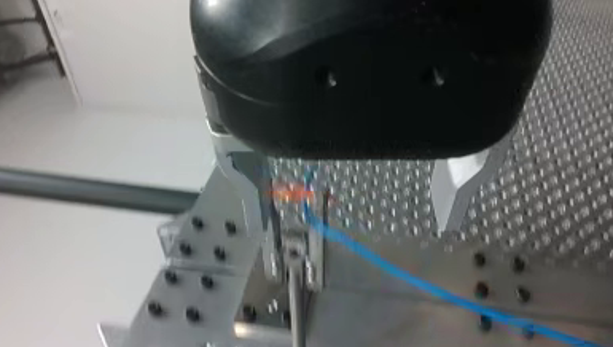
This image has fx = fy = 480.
is the spot at x=494, y=228 nearer to camera compared to the spot at x=94, y=257
Write 1 for yes and 0 for no.
Answer:
1
Relative to the camera, is the spot at x=204, y=139 farther off than the spot at x=494, y=204? Write 1 for yes and 0 for no.
Answer:
1
How far away does the spot at x=513, y=215 sit from the point where this was shot in meters?
Answer:
About 0.43 metres
Which sits in front relative to the camera, the spot at x=70, y=112 or the spot at x=121, y=280?
Answer:
The spot at x=121, y=280
If I drew a straight line from the spot at x=513, y=215 to the spot at x=494, y=228, how long would it be in meters?
Answer:
About 0.03 metres
Quick check: how far is the spot at x=121, y=280 from the spot at x=494, y=204 in meters?
Answer:
About 1.11 metres
Estimate the real-world distance between the spot at x=94, y=257 and the spot at x=70, y=112. (in meters)
Answer:
About 0.78 metres
